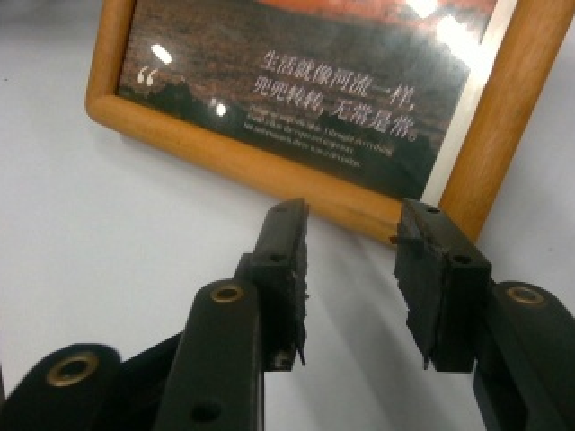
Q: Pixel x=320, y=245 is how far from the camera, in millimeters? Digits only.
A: 144
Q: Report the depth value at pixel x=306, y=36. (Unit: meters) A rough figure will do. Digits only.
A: 0.14
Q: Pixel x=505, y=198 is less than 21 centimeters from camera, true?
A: yes
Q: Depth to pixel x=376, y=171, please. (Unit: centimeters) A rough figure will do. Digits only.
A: 13
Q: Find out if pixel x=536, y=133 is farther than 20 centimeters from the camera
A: no
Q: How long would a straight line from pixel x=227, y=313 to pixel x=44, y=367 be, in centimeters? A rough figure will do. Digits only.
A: 3
